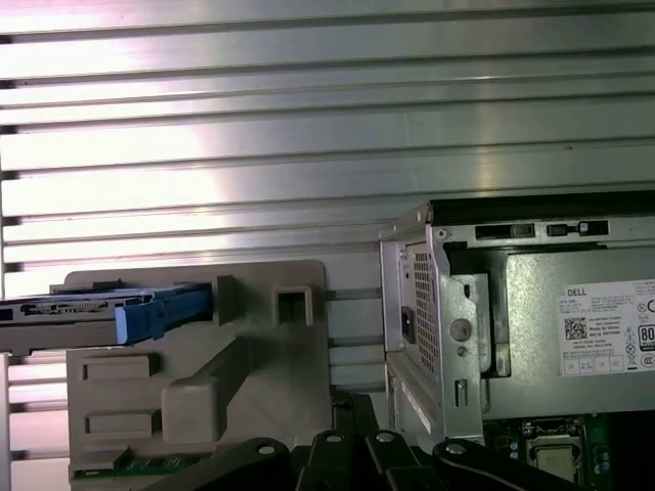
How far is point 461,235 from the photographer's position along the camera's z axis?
0.177m

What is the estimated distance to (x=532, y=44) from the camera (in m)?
0.353

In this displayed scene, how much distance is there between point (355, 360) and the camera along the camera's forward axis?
0.342m

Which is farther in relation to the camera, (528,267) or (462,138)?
(462,138)

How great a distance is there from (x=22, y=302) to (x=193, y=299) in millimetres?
97

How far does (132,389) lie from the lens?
328 millimetres

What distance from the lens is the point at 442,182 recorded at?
0.348m

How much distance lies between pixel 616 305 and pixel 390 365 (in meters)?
0.165

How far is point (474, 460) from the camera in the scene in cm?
10.1

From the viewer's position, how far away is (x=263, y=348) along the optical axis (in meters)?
0.337

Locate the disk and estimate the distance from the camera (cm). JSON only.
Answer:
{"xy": [71, 306], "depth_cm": 18.9}

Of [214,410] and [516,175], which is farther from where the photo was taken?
[516,175]

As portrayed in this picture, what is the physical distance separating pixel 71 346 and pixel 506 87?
0.372 metres

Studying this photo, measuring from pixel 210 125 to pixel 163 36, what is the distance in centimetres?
8.9

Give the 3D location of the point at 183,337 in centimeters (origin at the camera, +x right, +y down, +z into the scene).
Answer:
(-11.9, 7.2, 33.3)

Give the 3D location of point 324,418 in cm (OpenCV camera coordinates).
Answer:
(-0.2, 14.0, 33.5)

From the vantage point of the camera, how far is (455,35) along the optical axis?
1.155 ft

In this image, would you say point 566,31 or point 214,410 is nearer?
point 214,410
